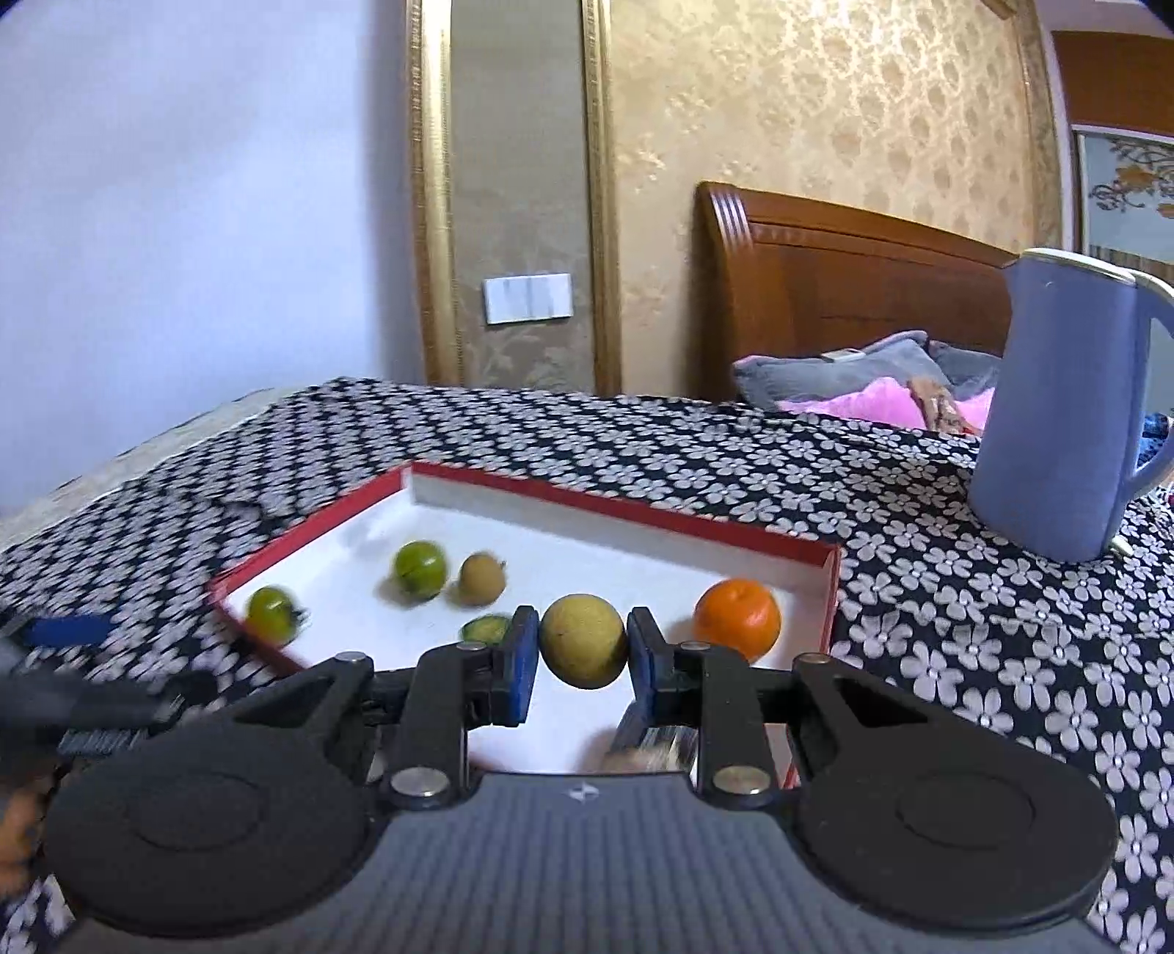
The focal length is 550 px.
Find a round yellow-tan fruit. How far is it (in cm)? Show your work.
Location: (584, 639)
Edges: (583, 594), (583, 689)
Span in the image = 689 - 594 = 95 px
Real span: about 2.3 cm
Depth = focal length * real span / span in the image = 550 * 2.3 / 95 = 13.3 cm
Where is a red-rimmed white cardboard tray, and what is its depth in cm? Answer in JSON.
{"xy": [632, 507], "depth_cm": 33.6}
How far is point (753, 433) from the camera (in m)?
0.541
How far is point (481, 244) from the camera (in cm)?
97.0
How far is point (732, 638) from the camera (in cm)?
24.1
